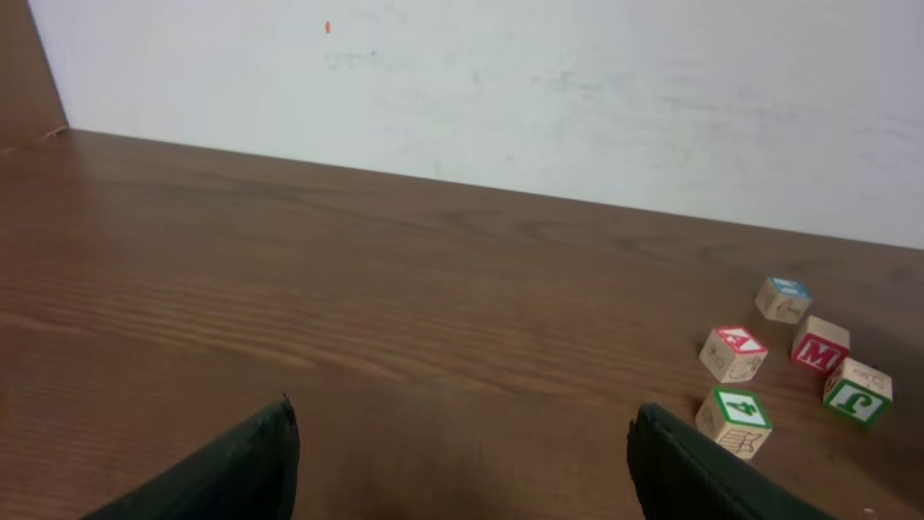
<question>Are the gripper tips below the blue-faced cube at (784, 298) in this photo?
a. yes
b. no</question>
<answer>a</answer>
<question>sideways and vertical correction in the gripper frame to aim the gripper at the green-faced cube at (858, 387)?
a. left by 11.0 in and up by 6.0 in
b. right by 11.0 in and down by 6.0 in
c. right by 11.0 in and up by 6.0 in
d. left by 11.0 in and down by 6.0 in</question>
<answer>b</answer>
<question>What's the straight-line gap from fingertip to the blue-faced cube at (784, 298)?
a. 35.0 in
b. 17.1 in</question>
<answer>b</answer>
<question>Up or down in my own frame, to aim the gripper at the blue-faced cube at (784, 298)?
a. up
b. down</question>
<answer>b</answer>
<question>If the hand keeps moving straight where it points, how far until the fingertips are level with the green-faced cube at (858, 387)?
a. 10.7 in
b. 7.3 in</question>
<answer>b</answer>
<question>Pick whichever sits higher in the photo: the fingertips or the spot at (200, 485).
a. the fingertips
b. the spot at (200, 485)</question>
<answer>a</answer>
